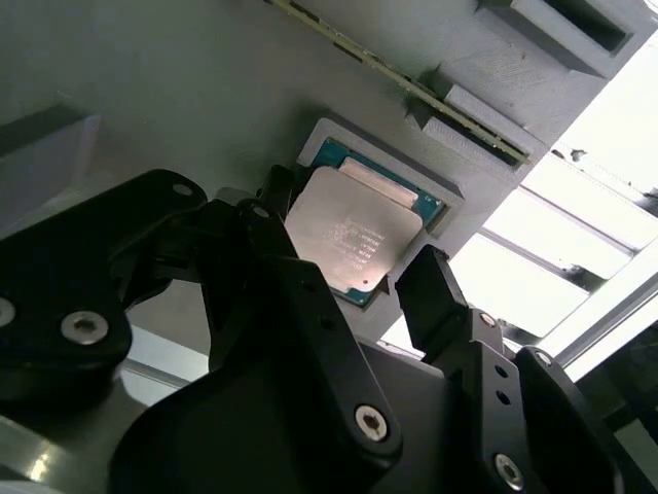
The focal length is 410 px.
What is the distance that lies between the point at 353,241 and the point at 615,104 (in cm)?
10.2

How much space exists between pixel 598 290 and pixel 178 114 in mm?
188

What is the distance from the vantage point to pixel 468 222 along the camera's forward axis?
0.156m

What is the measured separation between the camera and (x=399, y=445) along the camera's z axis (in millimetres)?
61

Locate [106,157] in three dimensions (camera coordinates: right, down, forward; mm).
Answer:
(-82, -32, 149)

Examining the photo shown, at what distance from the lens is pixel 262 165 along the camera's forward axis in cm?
14.9

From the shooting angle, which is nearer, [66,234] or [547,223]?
[66,234]

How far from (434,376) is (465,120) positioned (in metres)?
0.066

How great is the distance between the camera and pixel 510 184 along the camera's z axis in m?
0.146

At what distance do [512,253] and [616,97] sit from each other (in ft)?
0.219

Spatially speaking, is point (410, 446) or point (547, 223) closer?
point (410, 446)

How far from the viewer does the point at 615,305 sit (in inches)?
7.17

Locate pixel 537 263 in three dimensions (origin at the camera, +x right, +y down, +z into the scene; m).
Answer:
(0.090, 0.008, 0.173)

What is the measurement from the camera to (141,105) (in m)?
0.139

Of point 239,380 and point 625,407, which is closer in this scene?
point 239,380

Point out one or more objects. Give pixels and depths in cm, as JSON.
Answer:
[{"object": "cpu", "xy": [355, 232], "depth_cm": 14.4}]

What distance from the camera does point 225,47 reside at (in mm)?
129

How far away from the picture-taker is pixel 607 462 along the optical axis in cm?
8.0
